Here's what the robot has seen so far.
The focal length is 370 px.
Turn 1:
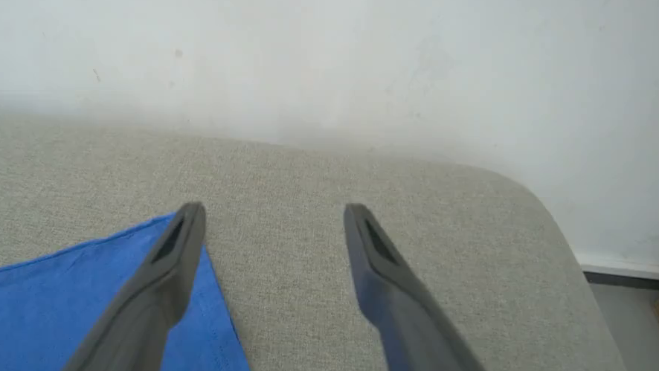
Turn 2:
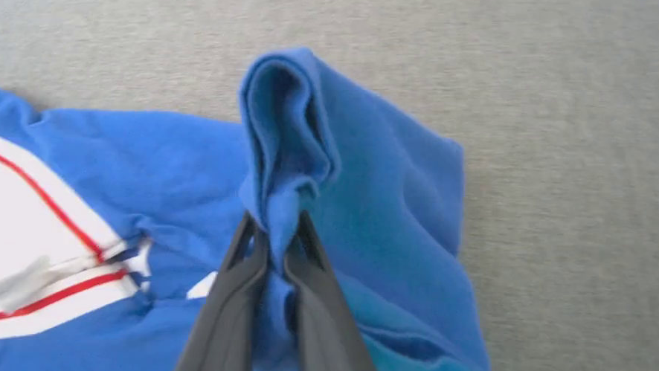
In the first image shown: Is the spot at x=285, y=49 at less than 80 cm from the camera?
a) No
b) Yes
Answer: b)
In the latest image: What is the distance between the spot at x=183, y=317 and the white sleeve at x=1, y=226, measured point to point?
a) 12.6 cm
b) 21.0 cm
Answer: a)
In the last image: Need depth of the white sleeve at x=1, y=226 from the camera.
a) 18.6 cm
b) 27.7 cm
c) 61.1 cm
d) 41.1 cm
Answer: a)
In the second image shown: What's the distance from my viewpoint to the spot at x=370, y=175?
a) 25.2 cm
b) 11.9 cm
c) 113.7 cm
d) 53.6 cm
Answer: b)
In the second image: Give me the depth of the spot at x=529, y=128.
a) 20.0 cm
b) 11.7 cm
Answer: a)
